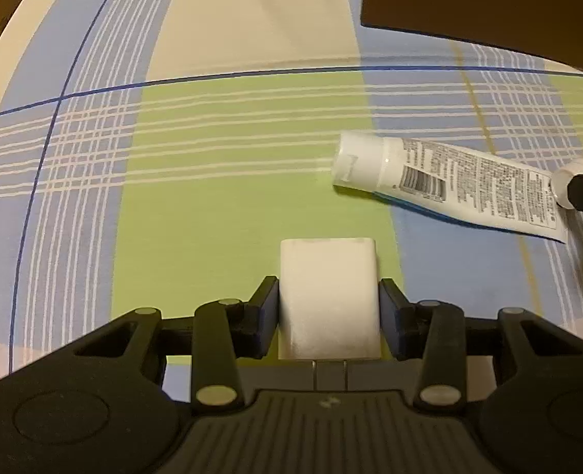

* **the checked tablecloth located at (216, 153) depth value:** 21.1 cm.
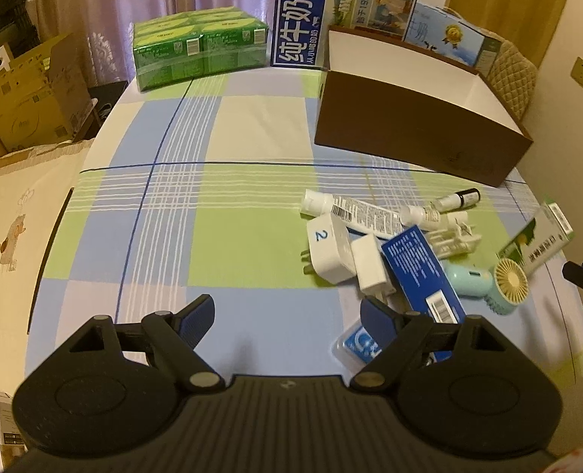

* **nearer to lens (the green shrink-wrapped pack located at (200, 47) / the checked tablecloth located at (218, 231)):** The checked tablecloth.
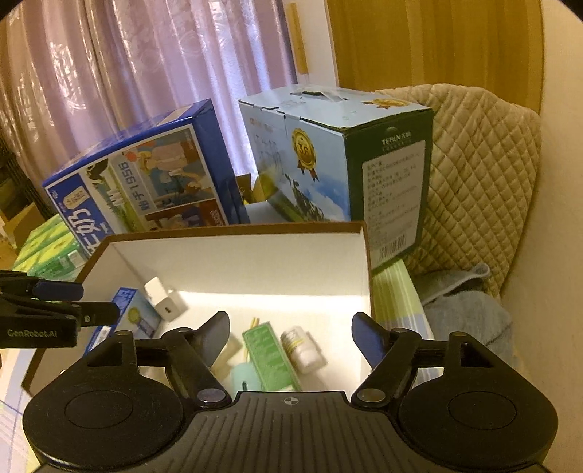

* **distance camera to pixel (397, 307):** 30.8 cm.
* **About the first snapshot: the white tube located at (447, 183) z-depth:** 18.0 cm.
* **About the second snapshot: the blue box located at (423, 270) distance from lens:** 22.2 cm.
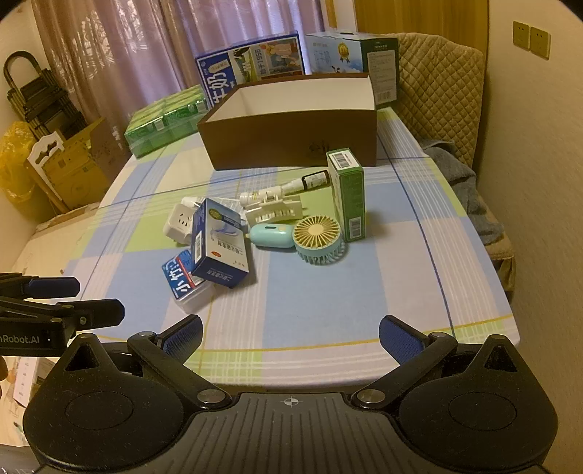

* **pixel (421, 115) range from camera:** 76.9 cm.
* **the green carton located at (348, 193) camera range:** 31.4 cm.
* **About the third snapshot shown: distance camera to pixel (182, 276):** 35.6 cm.
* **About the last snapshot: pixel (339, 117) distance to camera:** 41.9 cm.
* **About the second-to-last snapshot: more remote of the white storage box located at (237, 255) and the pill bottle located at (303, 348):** The white storage box.
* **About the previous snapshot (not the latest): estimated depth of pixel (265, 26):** 87.2 cm.
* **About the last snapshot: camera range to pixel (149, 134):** 67.3 cm.
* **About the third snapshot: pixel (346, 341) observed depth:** 29.1 cm.
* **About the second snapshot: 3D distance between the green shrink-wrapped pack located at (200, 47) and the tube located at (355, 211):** 41.5 cm.
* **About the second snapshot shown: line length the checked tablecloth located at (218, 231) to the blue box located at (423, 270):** 21.0 cm.
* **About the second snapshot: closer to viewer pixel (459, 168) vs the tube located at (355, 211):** The tube located at (355, 211).
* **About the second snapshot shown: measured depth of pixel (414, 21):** 48.6 cm.
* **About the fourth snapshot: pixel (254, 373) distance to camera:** 28.3 cm.
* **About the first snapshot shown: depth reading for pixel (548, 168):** 19.5 cm.
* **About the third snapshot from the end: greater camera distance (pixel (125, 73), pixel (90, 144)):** Pixel (125, 73).
